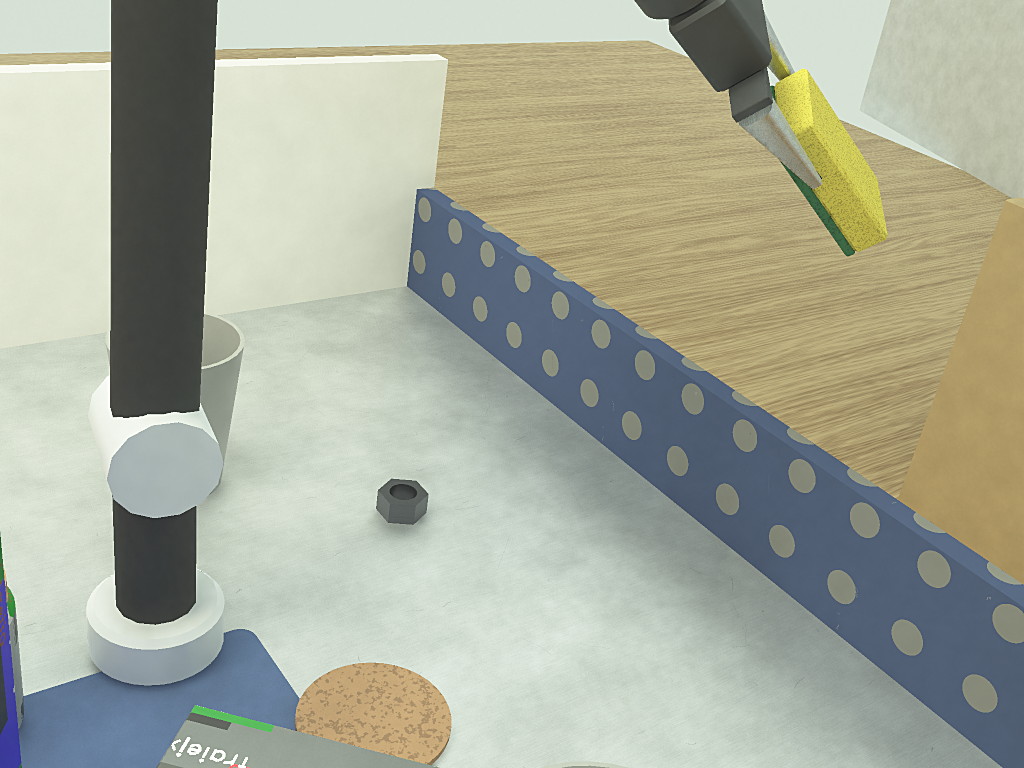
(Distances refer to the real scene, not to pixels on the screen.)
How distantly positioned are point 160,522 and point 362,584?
18.0cm

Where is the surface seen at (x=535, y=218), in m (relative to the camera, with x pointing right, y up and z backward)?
(0.076, 0.538, -3.795)

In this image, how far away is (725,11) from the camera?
0.620 meters

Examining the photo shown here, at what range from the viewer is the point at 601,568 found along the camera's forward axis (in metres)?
0.828

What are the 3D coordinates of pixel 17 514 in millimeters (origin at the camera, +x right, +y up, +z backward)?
(-335, -88, -791)

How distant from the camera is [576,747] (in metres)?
0.676

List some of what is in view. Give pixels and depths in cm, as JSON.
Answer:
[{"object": "sponge", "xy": [836, 166], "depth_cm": 70.4}, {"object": "coaster", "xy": [377, 711], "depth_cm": 67.3}]

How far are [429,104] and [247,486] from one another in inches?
17.31

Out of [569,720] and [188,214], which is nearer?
[188,214]

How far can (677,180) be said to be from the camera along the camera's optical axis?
4.345 m

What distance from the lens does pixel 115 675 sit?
66.6cm

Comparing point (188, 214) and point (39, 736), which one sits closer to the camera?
point (188, 214)

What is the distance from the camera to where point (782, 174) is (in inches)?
180.87

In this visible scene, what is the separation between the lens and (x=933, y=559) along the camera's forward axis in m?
0.723

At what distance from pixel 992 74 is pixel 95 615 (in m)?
4.929

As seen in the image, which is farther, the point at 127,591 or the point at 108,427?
the point at 127,591

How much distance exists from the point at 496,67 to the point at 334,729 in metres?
5.077

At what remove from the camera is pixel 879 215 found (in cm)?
74.1
